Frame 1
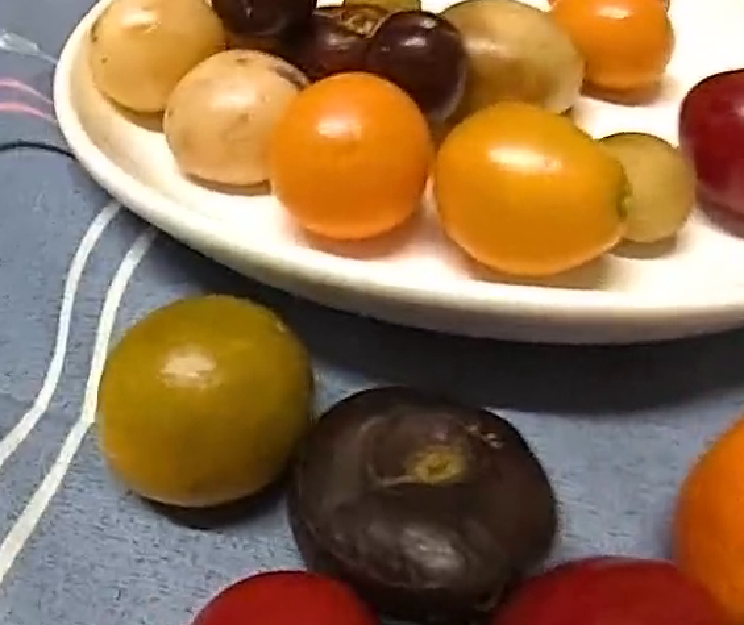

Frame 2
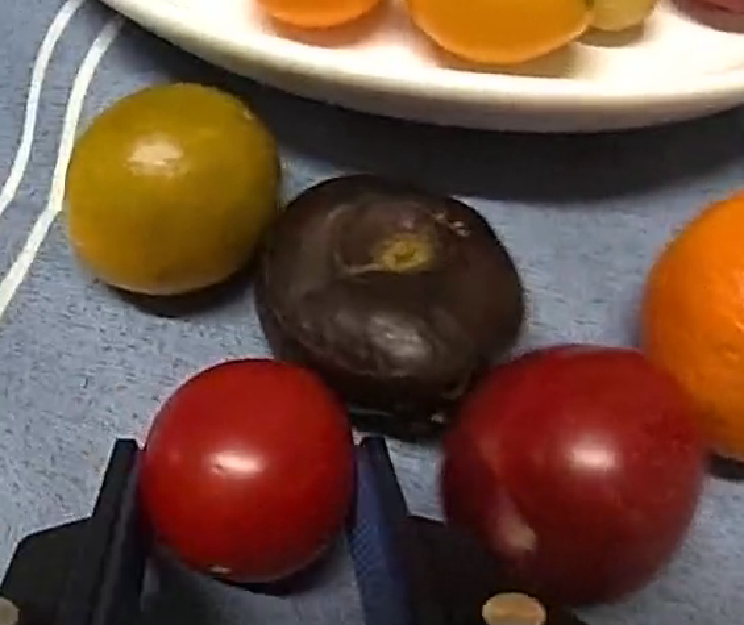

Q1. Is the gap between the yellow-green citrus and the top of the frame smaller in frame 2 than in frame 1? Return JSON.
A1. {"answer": "yes"}

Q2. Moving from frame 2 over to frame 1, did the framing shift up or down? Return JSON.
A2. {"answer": "up"}

